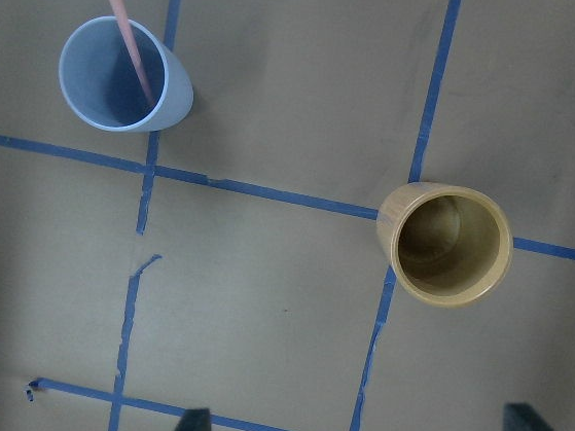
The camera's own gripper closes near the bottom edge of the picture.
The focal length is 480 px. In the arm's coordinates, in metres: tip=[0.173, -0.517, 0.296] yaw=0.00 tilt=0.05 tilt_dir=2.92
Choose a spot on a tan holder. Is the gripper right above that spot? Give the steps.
Tan holder: at (447, 244)
Spot straight below the gripper: (347, 273)
Offset right in the picture ≈ 0.090 m
Offset up in the picture ≈ 0.028 m
Picture right, in the arm's axes = (cos(yaw), sin(yaw)) = (cos(0.00), sin(0.00)) = (1.000, 0.000)
Picture up, in the arm's axes = (-sin(yaw), cos(yaw)) = (0.000, 1.000)
Move = offset right · picture right + offset up · picture up = 0.090 · (1.000, 0.000) + 0.028 · (0.000, 1.000) = (0.090, 0.028) m
Goal = tip + move = (0.173, -0.517) + (0.090, 0.028) = (0.263, -0.489) m
Length of the move = √(0.090² + 0.028²) = 0.094 m
Lined up (within 0.02 m)? 0.094 ≥ 0.02, so no
